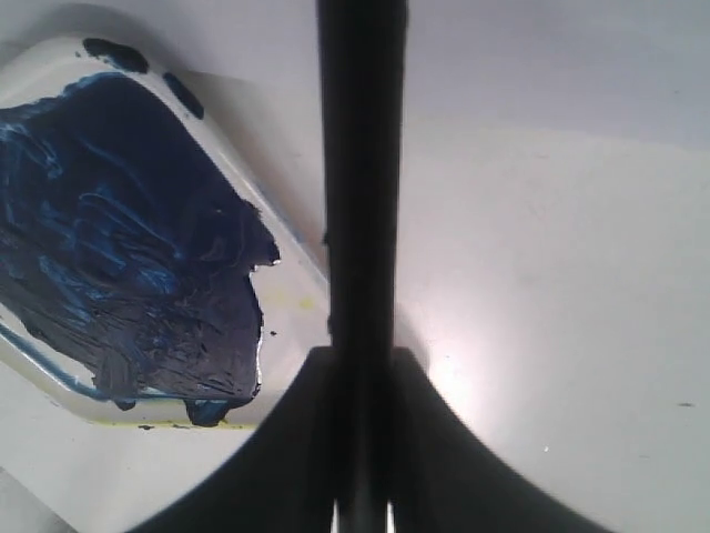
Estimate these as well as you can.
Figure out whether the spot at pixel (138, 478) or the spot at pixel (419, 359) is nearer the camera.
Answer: The spot at pixel (419, 359)
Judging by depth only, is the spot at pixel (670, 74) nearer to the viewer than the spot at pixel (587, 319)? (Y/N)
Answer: Y
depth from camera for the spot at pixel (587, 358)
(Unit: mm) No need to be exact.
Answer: 181 millimeters
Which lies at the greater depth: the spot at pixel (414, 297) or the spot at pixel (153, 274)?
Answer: The spot at pixel (153, 274)
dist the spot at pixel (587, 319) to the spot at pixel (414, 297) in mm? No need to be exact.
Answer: 54 millimeters
